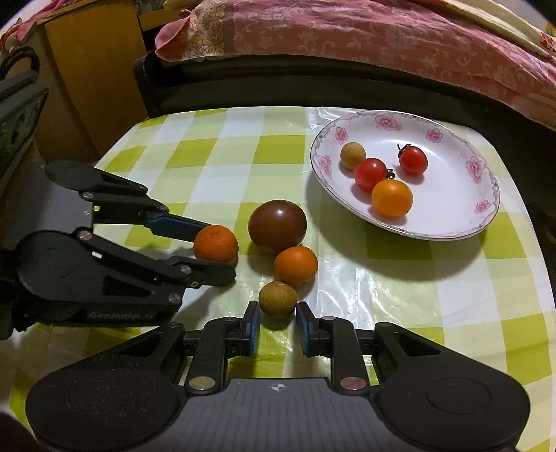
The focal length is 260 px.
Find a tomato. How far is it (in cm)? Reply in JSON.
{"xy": [414, 162], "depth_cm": 20.9}
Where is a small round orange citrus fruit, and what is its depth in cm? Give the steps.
Pixel: (215, 243)
Endpoints: (194, 239), (238, 246)
Size in the image = sqrt((238 - 194)^2 + (246 - 239)^2) = 45 px
Real size: about 3.3 cm
Distance from the camera = focal length * real size / size in the image = 260 * 3.3 / 45 = 19.1 cm
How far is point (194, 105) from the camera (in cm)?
35.2
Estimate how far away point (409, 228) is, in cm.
18.9
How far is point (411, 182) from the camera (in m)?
0.220
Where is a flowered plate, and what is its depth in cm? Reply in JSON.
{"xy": [456, 196], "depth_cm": 20.0}
